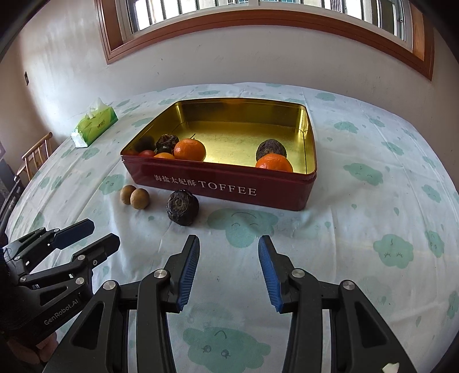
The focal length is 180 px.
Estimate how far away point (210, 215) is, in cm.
18.5
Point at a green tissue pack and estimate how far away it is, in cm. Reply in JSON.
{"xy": [101, 117], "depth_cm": 36.5}
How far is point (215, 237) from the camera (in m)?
0.168
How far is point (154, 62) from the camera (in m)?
0.584
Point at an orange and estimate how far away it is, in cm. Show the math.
Position in the image: (271, 161)
Edges: (258, 159), (290, 163)
Apparent span = √((290 − 258)² + (163 − 159)²) = 32 px
True span ≈ 3.3 cm
Depth = focal length × true span / apparent span = 180 × 3.3 / 32 = 18.6 cm
